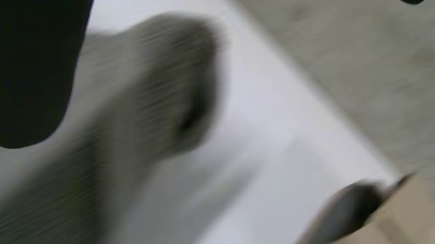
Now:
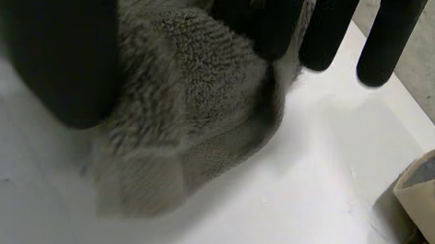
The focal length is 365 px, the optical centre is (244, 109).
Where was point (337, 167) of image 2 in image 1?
[248, 236]
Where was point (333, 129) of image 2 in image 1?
[246, 196]
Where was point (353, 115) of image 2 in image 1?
[269, 171]
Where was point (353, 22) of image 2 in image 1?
[280, 52]
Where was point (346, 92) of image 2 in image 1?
[263, 147]
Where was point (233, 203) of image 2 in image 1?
out of view
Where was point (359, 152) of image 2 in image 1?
[272, 210]
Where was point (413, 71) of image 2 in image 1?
[338, 91]
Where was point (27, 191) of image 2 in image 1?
out of view
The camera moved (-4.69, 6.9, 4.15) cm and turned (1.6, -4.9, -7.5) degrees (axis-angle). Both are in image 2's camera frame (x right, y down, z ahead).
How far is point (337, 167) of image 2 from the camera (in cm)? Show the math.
Match in image 1: (248, 236)
Lens distortion: small
With the camera's turn undone = (248, 236) rotated by (-1.6, 4.9, 7.5) degrees = (262, 249)
Shift in y = 249 - 167 = 82 px
Pixels from centre = 249 - 109 = 140 px
Depth = (focal length × move down - pixels from centre × move ahead) / shift = (365 × 6.9 - 140 × 4.15) / 82 = (2518.5 - 581) / 82 = 1937.5 / 82 = 23.6 cm
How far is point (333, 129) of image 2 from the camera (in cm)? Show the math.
Match in image 1: (246, 196)
Lens distortion: small
With the camera's turn undone = (246, 196) rotated by (-1.6, 4.9, 7.5) degrees = (265, 209)
Shift in y = 209 - 129 = 80 px
Pixels from centre = 209 - 109 = 100 px
Depth = (focal length × move down - pixels from centre × move ahead) / shift = (365 × 6.9 - 100 × 4.15) / 80 = (2518.5 - 415) / 80 = 2103.5 / 80 = 26.3 cm
